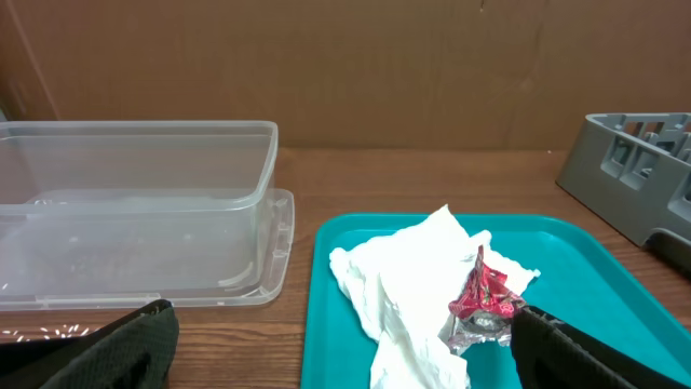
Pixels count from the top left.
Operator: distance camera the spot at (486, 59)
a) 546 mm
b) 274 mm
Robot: a) 546 mm
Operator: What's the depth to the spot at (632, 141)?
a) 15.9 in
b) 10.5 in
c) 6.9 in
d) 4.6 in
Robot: a) 15.9 in
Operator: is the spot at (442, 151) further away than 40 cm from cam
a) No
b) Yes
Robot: b) Yes
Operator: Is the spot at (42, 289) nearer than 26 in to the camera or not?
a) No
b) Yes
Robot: b) Yes
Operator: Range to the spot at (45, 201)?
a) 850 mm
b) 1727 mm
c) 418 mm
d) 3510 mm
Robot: c) 418 mm
